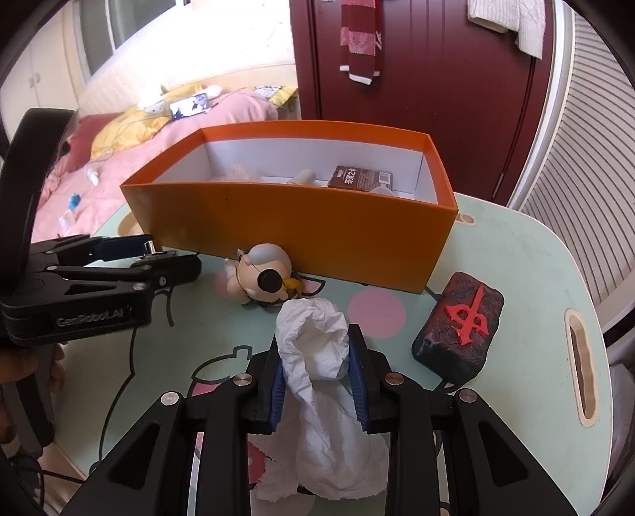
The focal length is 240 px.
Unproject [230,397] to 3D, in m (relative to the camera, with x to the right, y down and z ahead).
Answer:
(-0.027, 0.039, 0.065)

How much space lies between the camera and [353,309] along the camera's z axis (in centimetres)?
14.3

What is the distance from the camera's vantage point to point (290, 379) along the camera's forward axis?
0.089 m

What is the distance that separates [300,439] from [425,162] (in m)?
0.204

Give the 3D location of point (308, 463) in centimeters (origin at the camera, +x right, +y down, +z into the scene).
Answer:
(-0.4, 8.1, 7.9)

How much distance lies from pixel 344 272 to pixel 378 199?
5.8 cm

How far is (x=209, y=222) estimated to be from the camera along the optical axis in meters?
0.146

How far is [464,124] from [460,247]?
0.665m

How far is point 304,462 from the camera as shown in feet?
0.262

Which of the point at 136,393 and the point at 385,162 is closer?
the point at 136,393

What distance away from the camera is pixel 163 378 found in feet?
0.364

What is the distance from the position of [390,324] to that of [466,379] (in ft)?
0.181

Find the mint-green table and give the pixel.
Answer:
(528, 255)

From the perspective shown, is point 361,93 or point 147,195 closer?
point 147,195

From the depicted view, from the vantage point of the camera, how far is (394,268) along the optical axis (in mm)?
135

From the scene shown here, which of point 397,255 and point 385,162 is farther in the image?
point 385,162

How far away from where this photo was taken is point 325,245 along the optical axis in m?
0.136

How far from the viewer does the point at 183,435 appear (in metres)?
0.052
